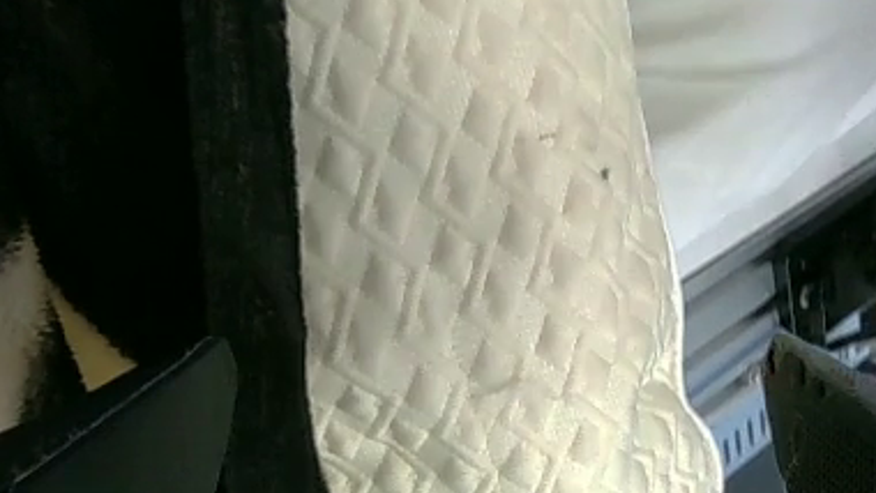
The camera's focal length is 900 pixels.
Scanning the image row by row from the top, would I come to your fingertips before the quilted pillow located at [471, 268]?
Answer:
no
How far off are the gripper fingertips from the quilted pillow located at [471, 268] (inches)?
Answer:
1.8
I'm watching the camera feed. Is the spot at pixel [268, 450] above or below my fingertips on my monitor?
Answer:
below
